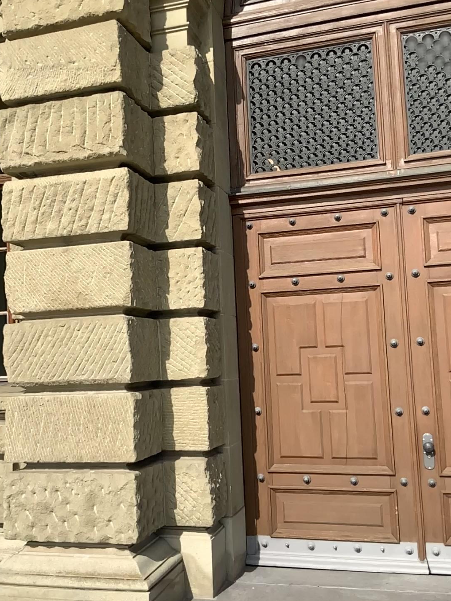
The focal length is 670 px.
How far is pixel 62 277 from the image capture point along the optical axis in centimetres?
450

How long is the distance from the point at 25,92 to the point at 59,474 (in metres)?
2.63

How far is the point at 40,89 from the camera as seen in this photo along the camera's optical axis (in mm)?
4619

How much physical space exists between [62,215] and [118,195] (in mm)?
407

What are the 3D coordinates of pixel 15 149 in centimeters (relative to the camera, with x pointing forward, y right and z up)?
(456, -145, 104)

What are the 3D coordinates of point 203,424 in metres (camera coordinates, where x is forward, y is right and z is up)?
(4.86, -0.16, -0.90)

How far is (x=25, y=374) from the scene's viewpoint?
4.45 m

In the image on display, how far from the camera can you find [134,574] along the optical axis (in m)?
4.13

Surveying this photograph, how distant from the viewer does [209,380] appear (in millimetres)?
4934

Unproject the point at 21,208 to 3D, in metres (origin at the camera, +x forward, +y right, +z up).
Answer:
(4.54, -1.40, 0.63)

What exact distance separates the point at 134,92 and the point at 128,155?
0.46m

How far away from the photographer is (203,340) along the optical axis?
15.9 feet

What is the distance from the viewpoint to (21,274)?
4526 mm

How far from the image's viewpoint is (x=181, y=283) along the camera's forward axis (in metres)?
4.78

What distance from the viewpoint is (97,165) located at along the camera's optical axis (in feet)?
14.9

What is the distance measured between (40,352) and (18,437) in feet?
1.94
